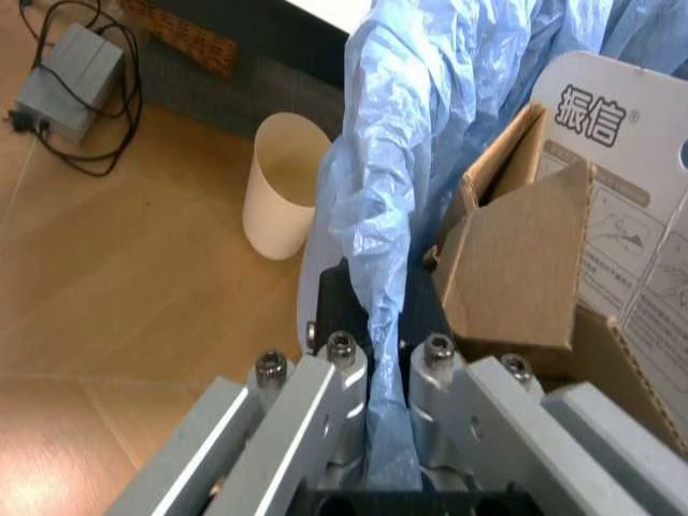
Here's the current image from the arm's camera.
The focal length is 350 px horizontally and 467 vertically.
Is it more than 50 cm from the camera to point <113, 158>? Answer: Yes.
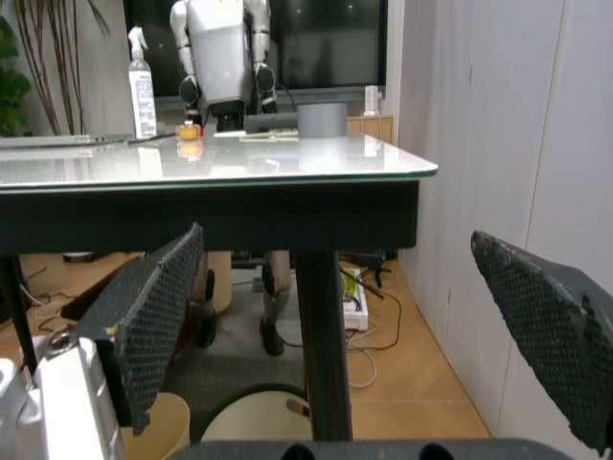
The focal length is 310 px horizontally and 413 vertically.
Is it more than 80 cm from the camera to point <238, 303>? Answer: Yes.
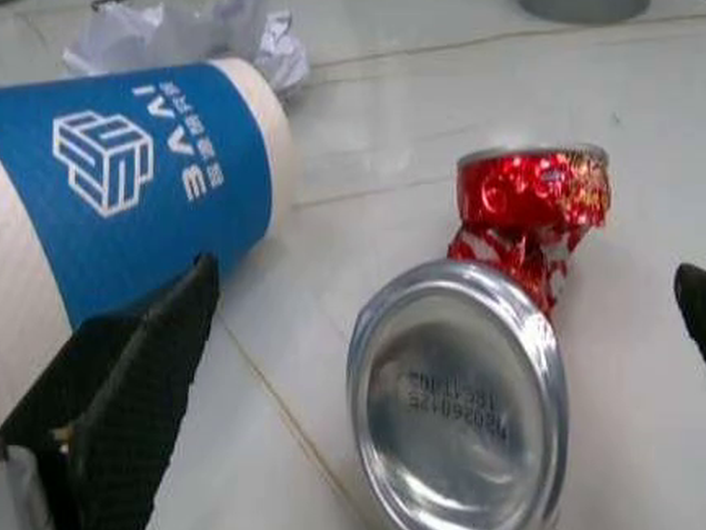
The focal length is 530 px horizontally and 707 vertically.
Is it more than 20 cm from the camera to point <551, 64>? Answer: Yes.
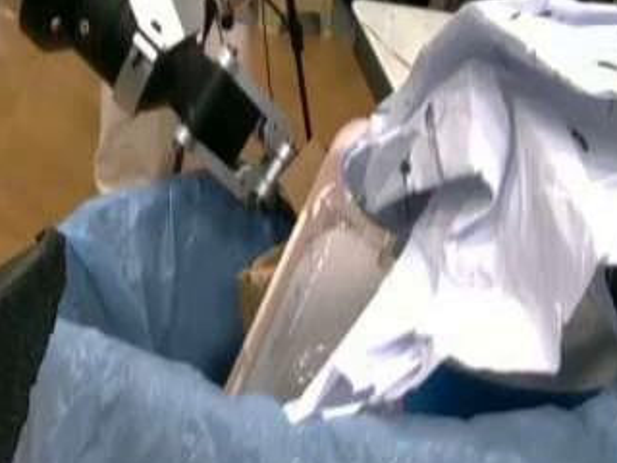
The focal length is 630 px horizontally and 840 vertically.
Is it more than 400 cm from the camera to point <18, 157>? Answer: No.
